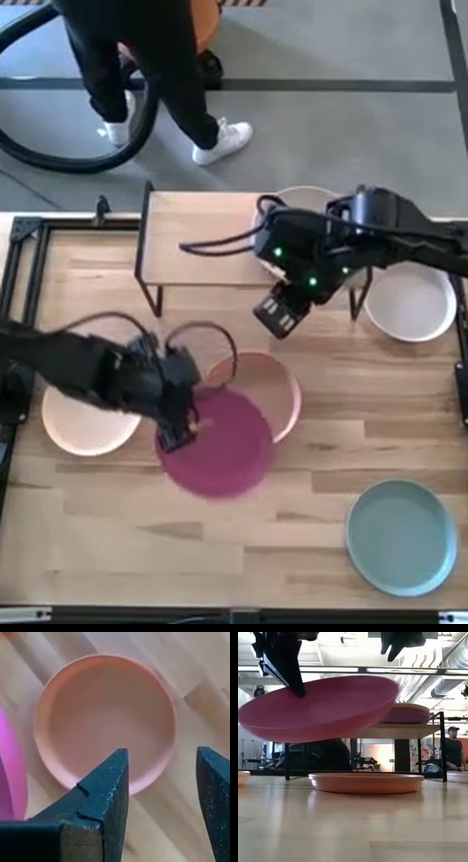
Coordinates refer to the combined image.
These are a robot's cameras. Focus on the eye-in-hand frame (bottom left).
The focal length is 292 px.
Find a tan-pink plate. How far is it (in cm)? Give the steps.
Pixel: (103, 719)
Edge pixels: (35, 716), (176, 730)
Span in pixels = √((176 - 35)² + (730 - 716)²) = 142 px
Real span ≈ 18.8 cm
Depth = focal length · real span / span in pixels = 292 · 18.8 / 142 = 38.7 cm
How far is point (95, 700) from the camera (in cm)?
39.0
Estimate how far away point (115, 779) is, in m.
0.077
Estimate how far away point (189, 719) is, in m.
0.375
